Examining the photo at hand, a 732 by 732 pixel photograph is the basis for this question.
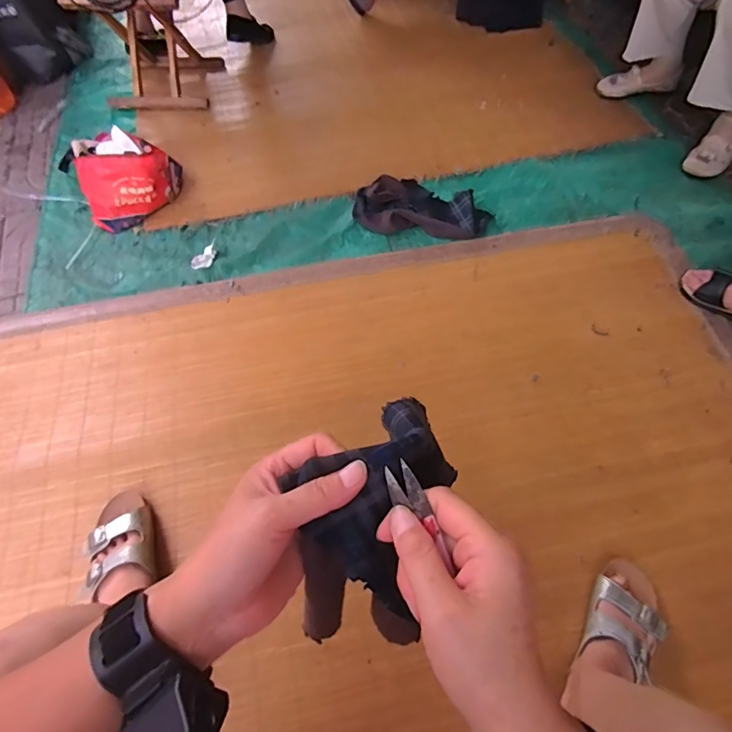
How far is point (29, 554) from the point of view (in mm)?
864

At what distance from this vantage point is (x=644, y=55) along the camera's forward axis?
1.409 meters

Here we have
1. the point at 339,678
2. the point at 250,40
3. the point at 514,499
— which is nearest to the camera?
the point at 339,678

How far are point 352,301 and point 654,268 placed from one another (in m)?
0.754

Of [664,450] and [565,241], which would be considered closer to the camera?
[664,450]

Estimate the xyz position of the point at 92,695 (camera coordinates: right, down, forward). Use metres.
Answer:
(-0.145, 0.176, 0.252)

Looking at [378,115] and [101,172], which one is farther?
[378,115]

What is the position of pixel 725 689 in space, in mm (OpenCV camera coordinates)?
(572, 515, 755)

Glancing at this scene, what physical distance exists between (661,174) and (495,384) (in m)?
0.906

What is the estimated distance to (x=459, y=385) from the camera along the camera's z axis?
1.025 meters

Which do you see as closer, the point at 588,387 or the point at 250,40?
the point at 588,387

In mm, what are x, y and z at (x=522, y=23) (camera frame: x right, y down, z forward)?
(629, -1377, 1908)

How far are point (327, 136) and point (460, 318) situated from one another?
0.730 m

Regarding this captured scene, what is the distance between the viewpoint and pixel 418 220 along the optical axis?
1245mm

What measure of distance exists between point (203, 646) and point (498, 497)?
0.745 meters

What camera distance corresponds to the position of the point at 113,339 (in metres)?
1.102

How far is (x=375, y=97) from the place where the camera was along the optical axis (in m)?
1.541

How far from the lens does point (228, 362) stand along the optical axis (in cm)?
104.8

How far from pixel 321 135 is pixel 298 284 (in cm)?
56.4

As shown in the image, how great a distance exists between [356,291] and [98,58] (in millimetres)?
1511

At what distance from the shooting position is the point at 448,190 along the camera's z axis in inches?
52.62

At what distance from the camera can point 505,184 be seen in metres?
1.359

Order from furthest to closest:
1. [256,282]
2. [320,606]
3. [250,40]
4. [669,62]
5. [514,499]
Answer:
[250,40] > [669,62] > [256,282] > [514,499] > [320,606]
